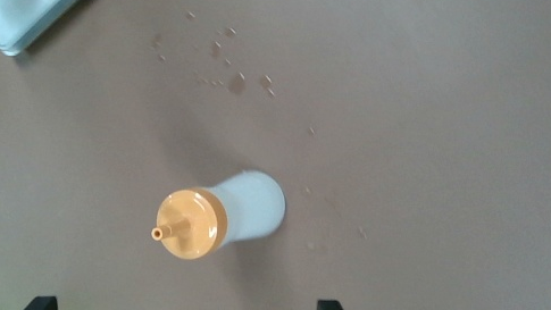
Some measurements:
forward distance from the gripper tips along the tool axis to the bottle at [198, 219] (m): 0.166
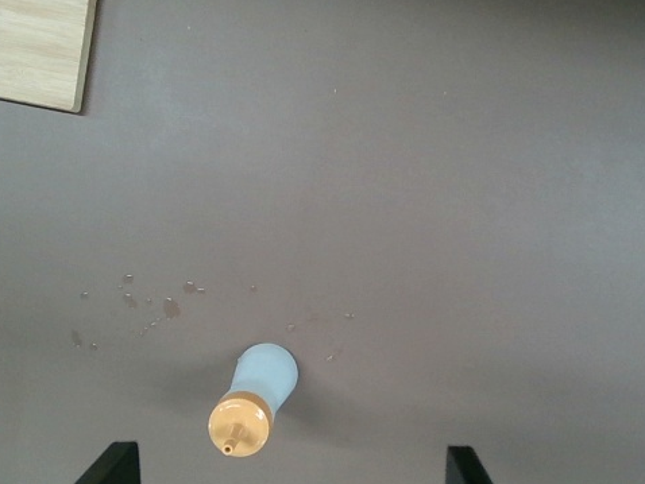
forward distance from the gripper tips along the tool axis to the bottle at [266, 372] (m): 0.363
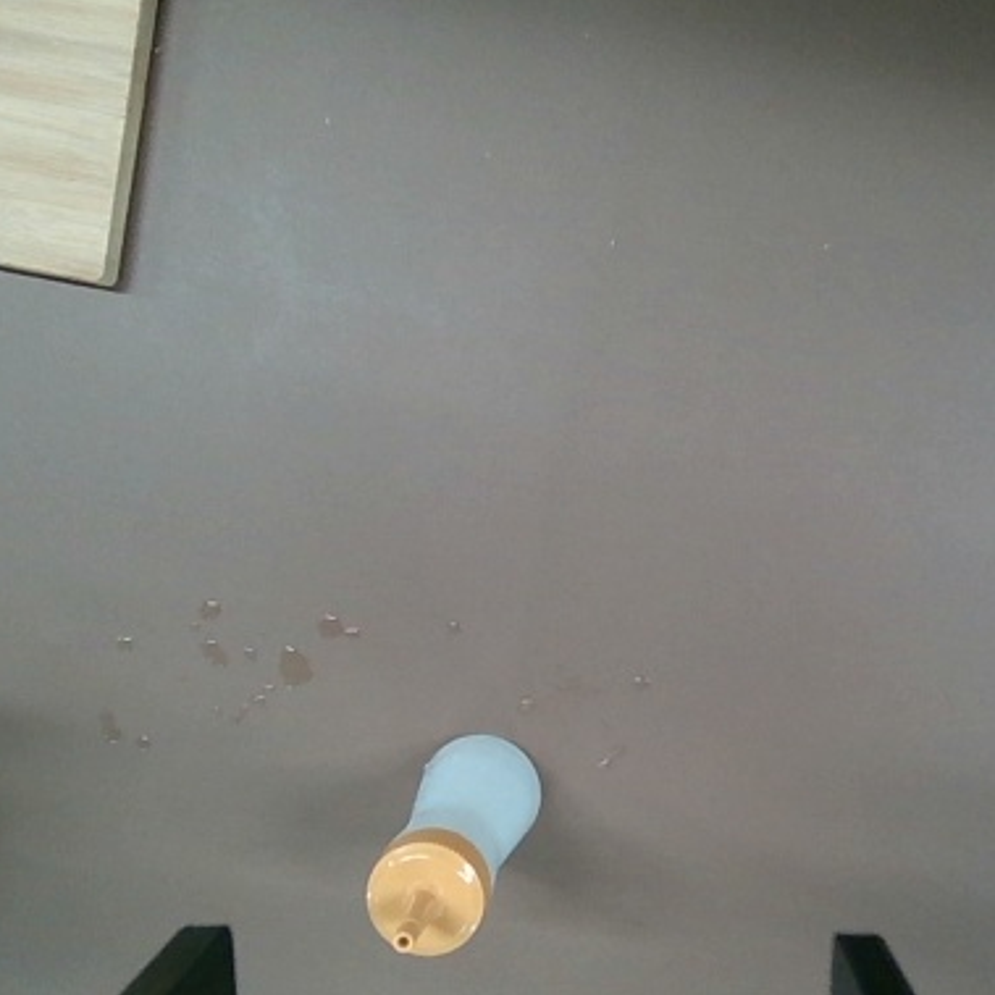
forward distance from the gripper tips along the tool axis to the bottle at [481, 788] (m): 0.368
